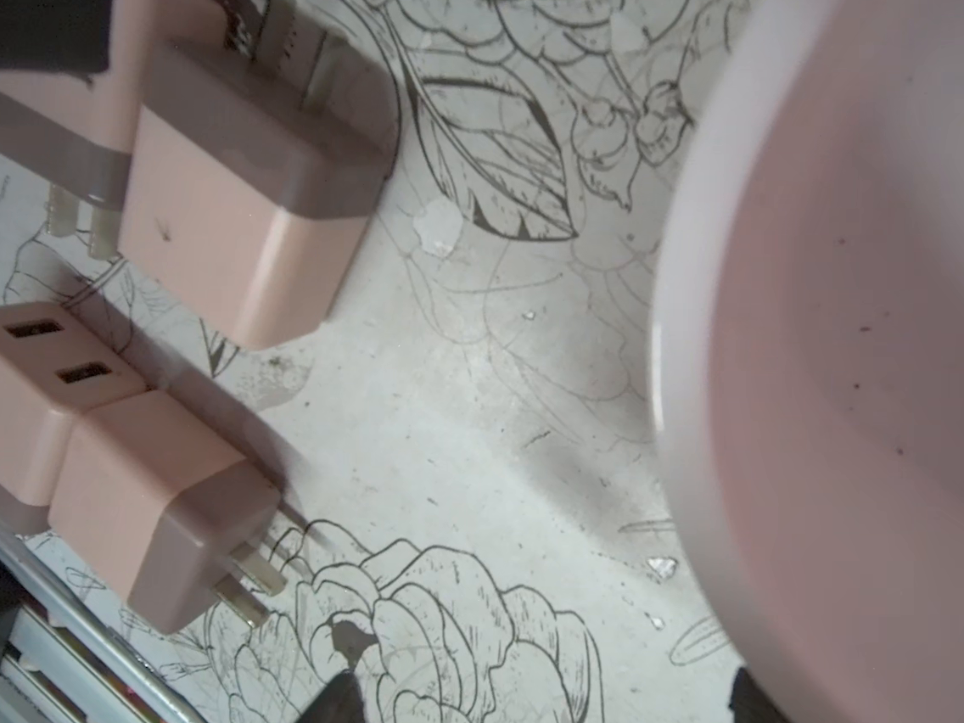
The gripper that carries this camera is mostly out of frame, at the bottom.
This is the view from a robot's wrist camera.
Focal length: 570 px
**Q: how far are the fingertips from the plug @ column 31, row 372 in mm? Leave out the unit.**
148

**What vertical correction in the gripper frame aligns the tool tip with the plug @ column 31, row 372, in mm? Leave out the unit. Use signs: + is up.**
26

